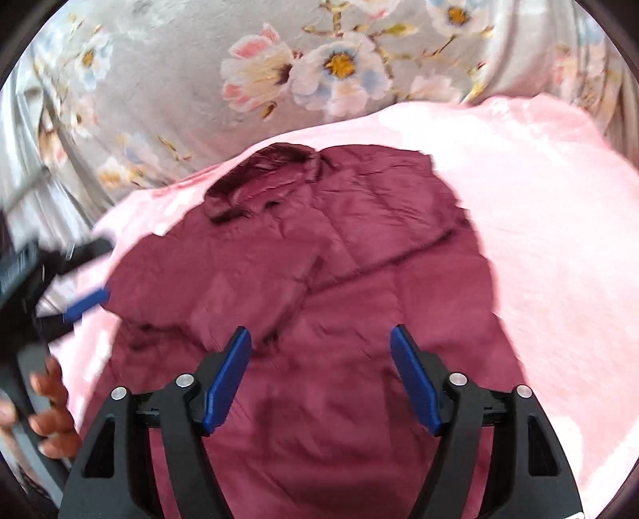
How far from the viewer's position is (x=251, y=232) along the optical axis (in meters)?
0.337

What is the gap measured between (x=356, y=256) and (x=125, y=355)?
0.350m

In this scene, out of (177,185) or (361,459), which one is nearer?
(361,459)

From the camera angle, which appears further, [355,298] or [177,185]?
[177,185]

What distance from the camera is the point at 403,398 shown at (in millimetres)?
142

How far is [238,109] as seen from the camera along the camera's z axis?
452 mm

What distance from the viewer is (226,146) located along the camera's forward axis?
54.4cm

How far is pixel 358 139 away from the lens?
0.433m

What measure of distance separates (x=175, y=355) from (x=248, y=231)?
0.198 m

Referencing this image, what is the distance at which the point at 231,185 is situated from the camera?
432mm

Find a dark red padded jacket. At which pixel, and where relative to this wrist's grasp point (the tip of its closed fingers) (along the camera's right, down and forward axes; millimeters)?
(340, 280), offset (16, -26, 96)

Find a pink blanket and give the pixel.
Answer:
[559,240]

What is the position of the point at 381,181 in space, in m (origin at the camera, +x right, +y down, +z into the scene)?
(0.071, -0.103, 0.276)

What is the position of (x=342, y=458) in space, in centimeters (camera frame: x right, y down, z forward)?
(1.3, 12.1, 12.4)

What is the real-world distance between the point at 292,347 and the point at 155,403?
0.138 meters

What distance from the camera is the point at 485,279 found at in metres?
0.167

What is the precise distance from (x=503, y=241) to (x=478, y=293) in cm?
9.4

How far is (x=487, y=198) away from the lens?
0.817ft

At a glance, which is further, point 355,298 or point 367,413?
point 355,298
